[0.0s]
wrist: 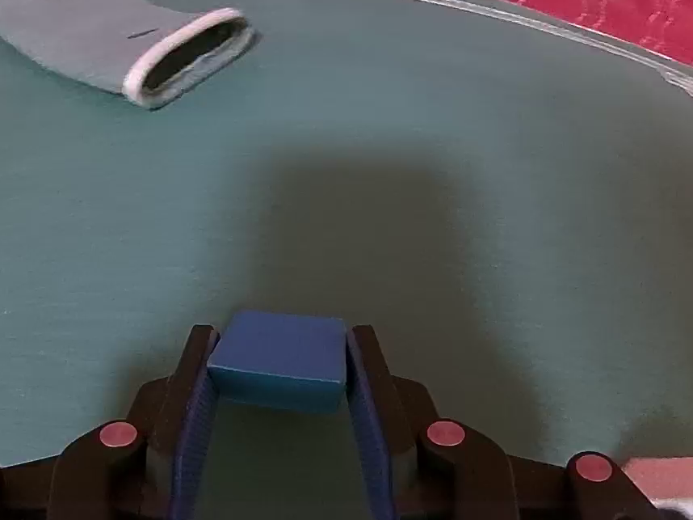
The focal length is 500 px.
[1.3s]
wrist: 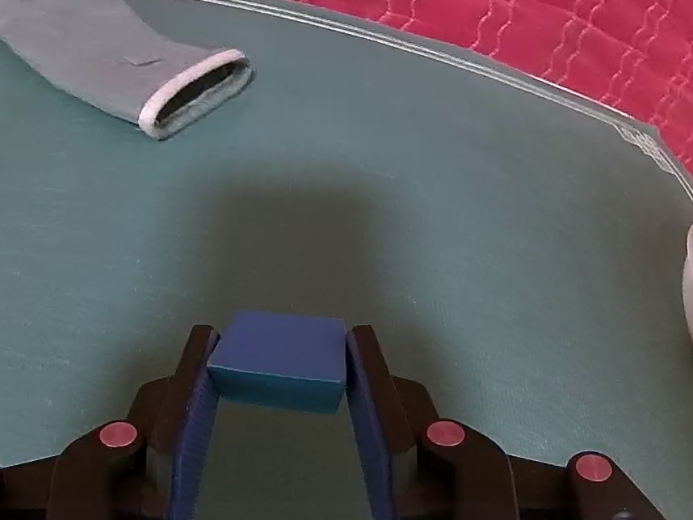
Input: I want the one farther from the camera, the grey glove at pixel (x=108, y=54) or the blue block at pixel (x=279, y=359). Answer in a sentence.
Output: For the grey glove at pixel (x=108, y=54) versus the blue block at pixel (x=279, y=359), the deeper object is the grey glove.
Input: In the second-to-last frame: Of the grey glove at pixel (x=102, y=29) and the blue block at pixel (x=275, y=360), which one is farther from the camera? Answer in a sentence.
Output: Checking the blue block at pixel (x=275, y=360) against the grey glove at pixel (x=102, y=29), the farther from the camera turns out to be the grey glove.
